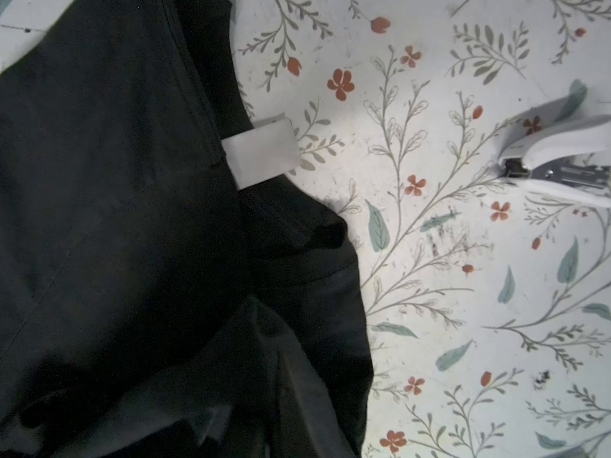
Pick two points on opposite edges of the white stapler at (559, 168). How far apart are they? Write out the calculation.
True span ≈ 4.2 cm
Opposite edges: (554, 196), (568, 122)
Apparent span = √((568 − 554)² + (196 − 122)²) = 75 px
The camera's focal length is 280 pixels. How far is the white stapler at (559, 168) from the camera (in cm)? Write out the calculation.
Depth = focal length × true span ÷ apparent span = 280 × 4.2 ÷ 75 = 15.7 cm
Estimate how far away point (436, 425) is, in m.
0.215
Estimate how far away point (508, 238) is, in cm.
19.4
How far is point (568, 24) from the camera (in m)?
0.174
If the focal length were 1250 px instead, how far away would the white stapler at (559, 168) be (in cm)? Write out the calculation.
Depth = focal length × true span ÷ apparent span = 1250 × 4.2 ÷ 75 = 70.0 cm
